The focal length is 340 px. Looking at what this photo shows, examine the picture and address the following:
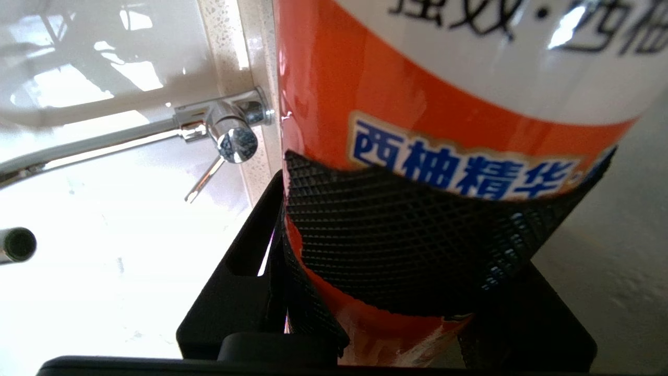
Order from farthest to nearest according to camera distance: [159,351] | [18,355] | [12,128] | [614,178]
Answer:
[159,351], [18,355], [12,128], [614,178]

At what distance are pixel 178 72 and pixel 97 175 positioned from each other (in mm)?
181

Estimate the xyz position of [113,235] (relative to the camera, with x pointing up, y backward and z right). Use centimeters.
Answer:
(-6.7, -51.3, -34.1)

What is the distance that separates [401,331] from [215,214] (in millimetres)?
547

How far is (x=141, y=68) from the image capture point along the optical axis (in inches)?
16.05

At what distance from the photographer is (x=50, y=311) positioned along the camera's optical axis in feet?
1.737

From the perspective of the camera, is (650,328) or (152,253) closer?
(650,328)

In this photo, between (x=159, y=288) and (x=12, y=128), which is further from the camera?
(x=159, y=288)

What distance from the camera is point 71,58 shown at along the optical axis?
1.219ft

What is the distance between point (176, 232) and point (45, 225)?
0.170 metres

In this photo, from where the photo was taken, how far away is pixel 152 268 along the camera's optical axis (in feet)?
1.904

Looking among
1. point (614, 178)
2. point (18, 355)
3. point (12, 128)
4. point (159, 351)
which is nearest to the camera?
point (614, 178)

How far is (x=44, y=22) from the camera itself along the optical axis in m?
0.346

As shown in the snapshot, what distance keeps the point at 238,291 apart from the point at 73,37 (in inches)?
16.94

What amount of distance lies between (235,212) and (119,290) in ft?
0.772

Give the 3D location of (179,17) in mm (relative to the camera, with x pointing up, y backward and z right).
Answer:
(206, -398, -186)

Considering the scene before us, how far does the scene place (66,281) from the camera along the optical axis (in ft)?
1.696

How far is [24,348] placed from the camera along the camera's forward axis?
541mm

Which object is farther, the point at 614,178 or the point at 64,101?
the point at 64,101

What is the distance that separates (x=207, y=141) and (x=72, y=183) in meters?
0.181

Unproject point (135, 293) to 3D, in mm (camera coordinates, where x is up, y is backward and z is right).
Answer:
(-181, -592, -354)

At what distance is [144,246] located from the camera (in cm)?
55.1

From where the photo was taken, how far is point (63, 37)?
360 millimetres
